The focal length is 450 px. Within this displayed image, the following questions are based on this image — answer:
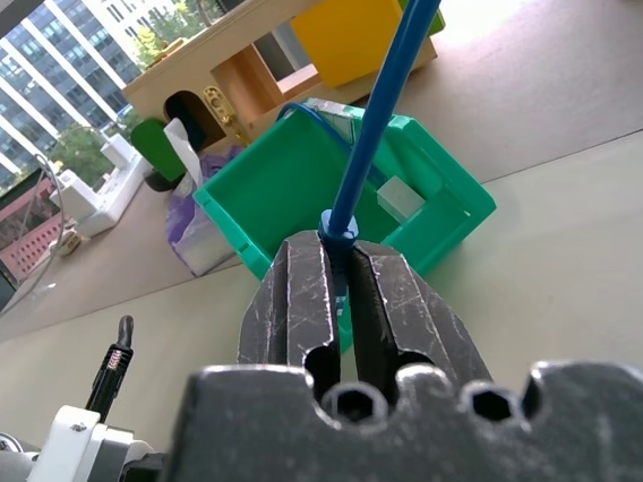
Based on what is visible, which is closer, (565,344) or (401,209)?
(565,344)

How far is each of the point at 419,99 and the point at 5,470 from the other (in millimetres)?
398

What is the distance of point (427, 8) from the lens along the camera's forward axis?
67mm

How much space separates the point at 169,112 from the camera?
0.460 metres

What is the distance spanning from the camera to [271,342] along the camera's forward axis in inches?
2.54

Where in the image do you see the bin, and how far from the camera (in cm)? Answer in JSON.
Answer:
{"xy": [274, 183], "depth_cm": 34.9}

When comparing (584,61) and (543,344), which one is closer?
(543,344)

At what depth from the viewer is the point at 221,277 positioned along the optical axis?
1.232ft

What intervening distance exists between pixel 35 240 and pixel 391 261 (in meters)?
0.932

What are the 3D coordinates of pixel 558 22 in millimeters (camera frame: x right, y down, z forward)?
(198, -183, 374)

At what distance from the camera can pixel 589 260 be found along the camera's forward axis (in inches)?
8.37

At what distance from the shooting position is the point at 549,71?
33.7 cm

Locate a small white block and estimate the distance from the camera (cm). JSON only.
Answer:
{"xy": [400, 196], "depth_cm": 27.5}

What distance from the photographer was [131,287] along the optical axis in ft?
1.485

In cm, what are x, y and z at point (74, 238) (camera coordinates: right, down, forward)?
(-35.9, -0.4, 62.5)

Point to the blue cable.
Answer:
[392, 94]

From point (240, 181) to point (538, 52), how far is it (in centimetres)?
26.2

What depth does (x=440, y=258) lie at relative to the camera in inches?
9.34

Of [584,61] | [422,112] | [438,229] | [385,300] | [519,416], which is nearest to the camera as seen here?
[519,416]

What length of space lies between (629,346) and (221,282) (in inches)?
11.09
